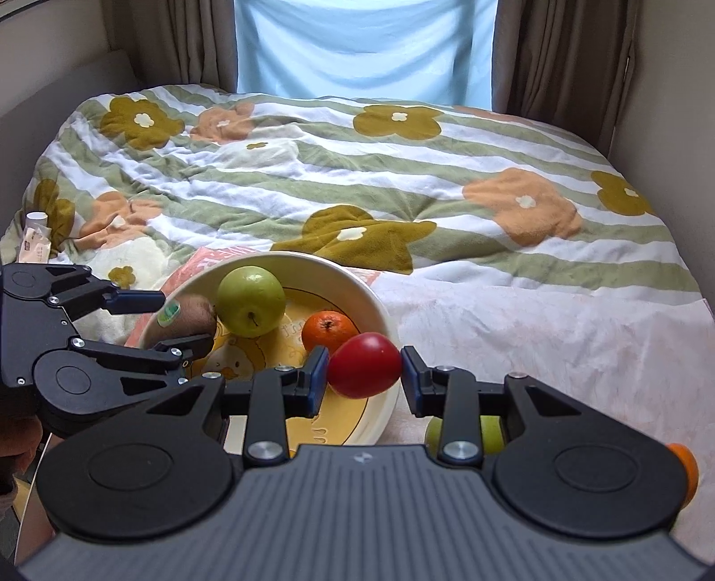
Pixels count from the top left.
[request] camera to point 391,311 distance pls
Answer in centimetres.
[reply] I'd say 27.8 cm.
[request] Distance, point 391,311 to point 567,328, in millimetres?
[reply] About 165 mm apart.
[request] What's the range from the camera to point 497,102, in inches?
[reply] Estimated at 46.4 in.
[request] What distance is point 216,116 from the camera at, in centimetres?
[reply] 100.6 cm or so.
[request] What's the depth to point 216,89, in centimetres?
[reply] The camera is 121.0 cm from point 216,89.
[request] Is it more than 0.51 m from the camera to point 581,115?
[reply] yes
